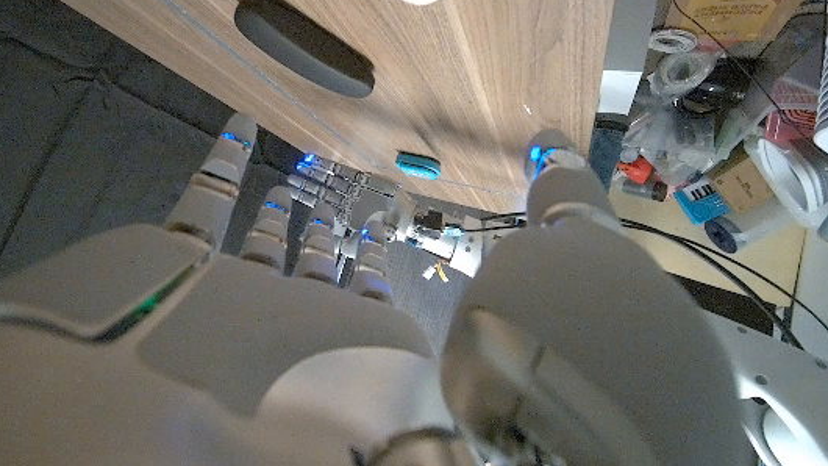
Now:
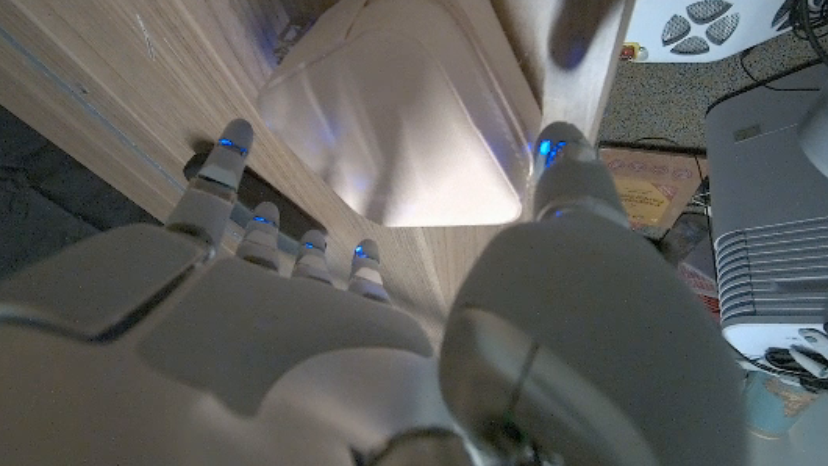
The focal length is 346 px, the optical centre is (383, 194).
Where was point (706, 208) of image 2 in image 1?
[827, 4]
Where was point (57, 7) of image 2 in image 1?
out of view
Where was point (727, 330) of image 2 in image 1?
[821, 135]
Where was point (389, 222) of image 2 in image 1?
out of view
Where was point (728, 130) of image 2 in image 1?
out of view
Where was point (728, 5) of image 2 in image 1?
out of view
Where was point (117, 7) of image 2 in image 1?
out of view
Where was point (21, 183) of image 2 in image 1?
[104, 81]
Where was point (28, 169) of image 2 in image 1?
[106, 67]
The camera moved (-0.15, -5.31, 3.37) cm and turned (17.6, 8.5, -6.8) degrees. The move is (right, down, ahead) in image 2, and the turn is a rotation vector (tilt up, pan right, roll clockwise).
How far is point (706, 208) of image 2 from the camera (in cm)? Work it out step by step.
Same point in image 1: (827, 4)
Lens distortion: small, but non-square pixels can throw off triangulation
Depth ≈ 117.6 cm
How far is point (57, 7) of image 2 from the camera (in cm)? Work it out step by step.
Same point in image 1: out of view, so can't triangulate
Depth ≈ 24.4 cm
